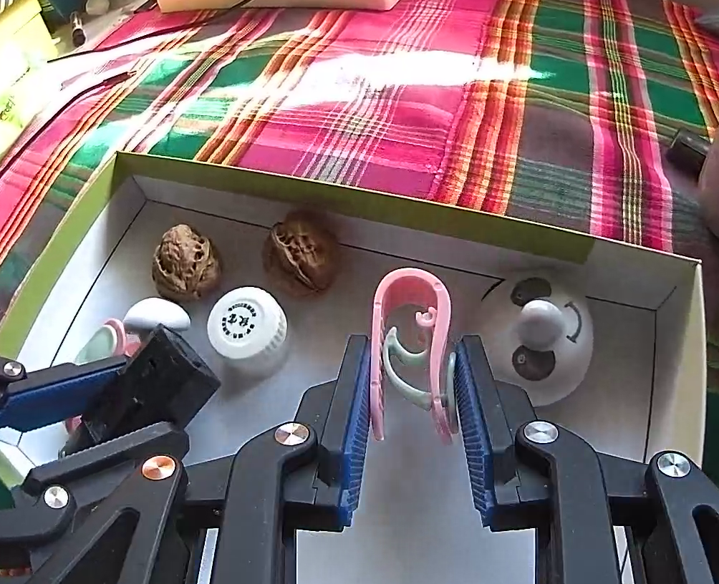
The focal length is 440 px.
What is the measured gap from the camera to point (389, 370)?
11.6 cm

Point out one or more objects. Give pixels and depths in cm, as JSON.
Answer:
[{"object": "white round knob", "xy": [538, 336], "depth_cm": 11.9}, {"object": "pink clip", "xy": [413, 332], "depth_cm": 12.4}, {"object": "white bottle cap", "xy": [246, 328], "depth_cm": 14.0}]

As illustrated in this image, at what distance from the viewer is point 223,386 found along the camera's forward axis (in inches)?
5.98

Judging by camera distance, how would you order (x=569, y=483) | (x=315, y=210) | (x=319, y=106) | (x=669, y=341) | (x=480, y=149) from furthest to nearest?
(x=319, y=106) → (x=480, y=149) → (x=315, y=210) → (x=669, y=341) → (x=569, y=483)

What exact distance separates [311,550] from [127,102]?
11.57 inches

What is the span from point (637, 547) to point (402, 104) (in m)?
0.210

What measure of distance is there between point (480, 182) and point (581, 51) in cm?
14.1

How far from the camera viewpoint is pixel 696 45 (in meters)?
0.217

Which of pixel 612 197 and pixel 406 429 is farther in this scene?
pixel 612 197

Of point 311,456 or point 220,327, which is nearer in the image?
point 311,456

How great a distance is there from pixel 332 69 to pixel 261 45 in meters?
0.074

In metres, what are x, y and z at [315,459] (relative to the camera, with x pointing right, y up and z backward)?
(-0.009, -0.032, -0.081)

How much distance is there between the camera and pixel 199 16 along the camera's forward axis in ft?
1.048

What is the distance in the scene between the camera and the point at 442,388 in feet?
0.370

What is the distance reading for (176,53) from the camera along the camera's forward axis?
0.289 metres

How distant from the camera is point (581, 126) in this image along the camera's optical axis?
18.6cm

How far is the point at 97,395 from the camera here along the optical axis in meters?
0.128

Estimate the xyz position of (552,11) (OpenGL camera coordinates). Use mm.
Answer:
(137, 203, -250)
